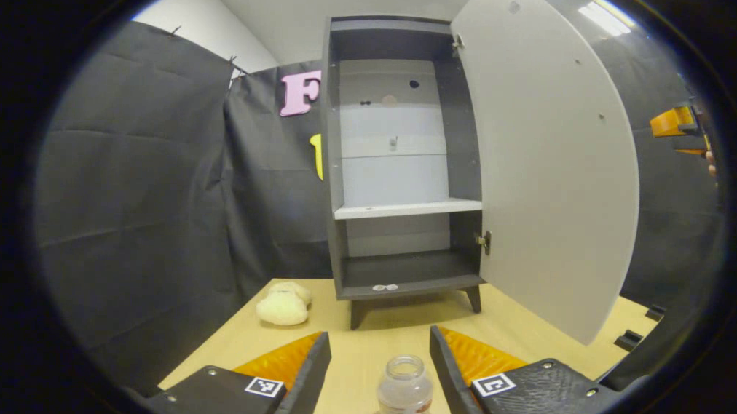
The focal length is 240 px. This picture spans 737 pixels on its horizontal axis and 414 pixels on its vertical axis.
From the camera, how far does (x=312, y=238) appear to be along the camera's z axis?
106.6cm

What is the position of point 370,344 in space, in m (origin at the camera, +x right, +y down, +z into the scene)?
(0.002, 0.367, 0.459)

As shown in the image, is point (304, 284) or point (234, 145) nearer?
point (304, 284)

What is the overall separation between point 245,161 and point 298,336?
0.96 meters

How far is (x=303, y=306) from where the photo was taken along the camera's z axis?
568mm

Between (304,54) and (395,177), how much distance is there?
2.92 meters

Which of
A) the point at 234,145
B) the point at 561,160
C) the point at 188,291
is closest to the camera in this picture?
the point at 561,160

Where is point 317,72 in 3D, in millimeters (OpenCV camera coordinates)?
(-306, -912, 1148)

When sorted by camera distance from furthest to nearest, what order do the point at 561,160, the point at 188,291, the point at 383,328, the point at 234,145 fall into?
the point at 234,145
the point at 188,291
the point at 383,328
the point at 561,160

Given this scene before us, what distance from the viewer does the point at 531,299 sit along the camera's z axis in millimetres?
307

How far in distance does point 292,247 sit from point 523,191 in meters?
0.99

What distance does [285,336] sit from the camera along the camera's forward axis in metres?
0.49

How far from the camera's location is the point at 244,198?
1.04 meters

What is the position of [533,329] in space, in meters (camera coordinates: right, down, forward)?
(0.411, 0.348, 0.392)

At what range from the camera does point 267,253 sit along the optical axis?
1056 millimetres

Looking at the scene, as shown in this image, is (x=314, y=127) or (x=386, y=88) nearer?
(x=386, y=88)

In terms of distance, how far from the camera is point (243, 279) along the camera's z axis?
1004 millimetres

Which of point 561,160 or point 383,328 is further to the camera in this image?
point 383,328

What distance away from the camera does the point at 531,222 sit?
0.33 m

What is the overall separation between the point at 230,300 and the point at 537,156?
1.26 metres

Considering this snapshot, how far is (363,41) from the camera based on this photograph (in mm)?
565

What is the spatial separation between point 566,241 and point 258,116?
1398 mm

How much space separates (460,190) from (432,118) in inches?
12.64
